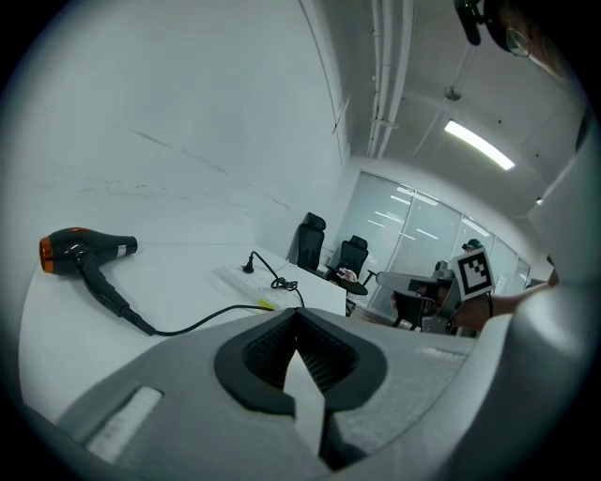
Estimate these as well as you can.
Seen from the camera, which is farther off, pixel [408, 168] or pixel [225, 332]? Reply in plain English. The farther one is pixel [408, 168].
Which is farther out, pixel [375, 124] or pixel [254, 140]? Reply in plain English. Pixel [375, 124] is the farther one.
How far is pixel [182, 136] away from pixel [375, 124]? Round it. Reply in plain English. Just about 232 centimeters.
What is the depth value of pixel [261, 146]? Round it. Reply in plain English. Looks like 61 centimeters.
